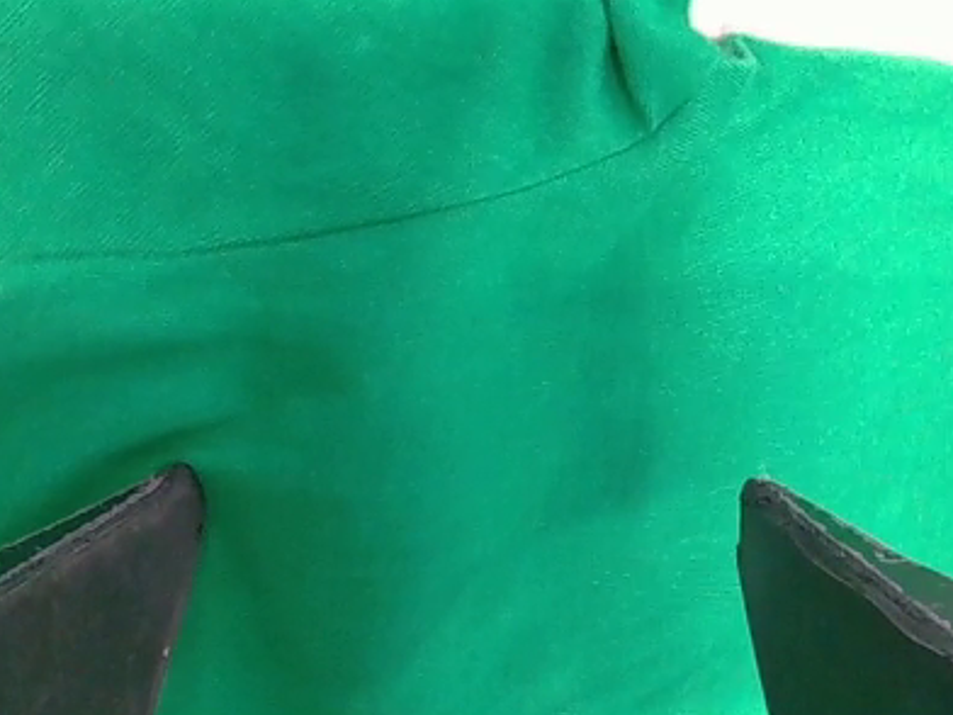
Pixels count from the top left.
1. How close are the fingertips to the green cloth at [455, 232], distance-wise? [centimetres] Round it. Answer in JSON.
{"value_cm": 5}
